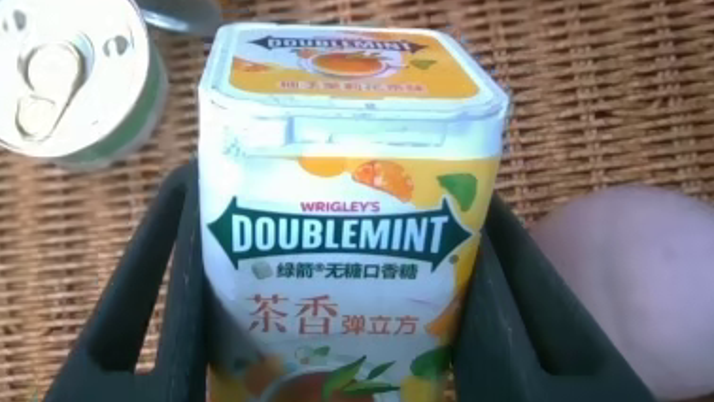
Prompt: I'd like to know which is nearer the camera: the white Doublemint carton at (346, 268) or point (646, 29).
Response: the white Doublemint carton at (346, 268)

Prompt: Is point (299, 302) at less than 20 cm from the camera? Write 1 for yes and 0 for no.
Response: 1

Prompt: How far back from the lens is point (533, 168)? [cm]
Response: 23.4 cm

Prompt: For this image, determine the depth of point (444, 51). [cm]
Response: 11.2 cm

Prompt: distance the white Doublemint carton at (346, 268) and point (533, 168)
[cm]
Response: 15.2 cm

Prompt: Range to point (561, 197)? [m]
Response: 0.234 m

